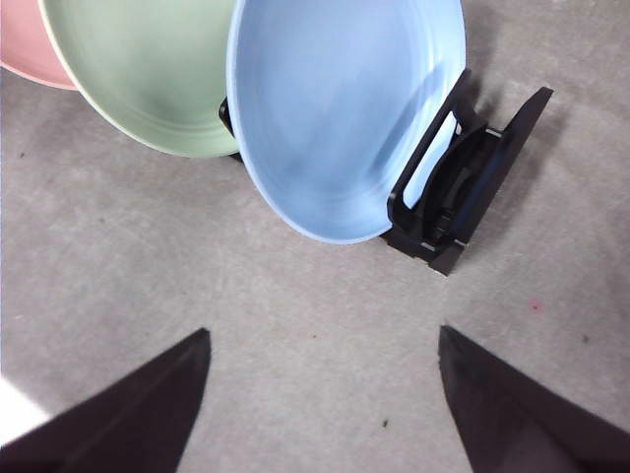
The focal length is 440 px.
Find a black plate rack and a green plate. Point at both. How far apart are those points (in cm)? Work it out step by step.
Black plate rack: pixel (431, 232), depth ≈ 31.8 cm
Green plate: pixel (145, 61), depth ≈ 31.0 cm
Difference across the image ≈ 23.4 cm
Depth difference = 31.8 - 31.0 = 0.8 cm
Straight-line distance = √(difference across the image² + depth difference²) = √(23.4² + 0.8²) = 23.4 cm
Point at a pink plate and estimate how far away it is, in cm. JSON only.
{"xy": [30, 56], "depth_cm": 35.3}
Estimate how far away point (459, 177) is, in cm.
33.8
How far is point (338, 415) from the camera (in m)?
0.312
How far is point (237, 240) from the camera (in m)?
0.356
